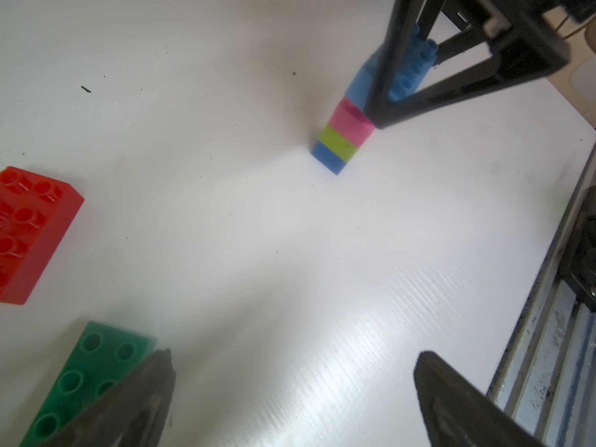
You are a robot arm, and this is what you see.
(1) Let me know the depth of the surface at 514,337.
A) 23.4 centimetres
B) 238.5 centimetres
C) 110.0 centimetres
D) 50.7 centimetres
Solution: A
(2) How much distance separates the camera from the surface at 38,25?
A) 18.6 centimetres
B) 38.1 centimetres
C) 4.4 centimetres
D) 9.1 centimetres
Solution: A
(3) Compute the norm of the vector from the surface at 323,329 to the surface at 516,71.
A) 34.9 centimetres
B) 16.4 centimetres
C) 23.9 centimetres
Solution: B
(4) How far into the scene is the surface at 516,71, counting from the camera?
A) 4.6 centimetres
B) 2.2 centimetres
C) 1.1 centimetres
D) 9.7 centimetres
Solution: D
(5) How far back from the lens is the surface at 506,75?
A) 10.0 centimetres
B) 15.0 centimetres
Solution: A
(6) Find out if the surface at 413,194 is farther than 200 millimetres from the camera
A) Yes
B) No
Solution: A
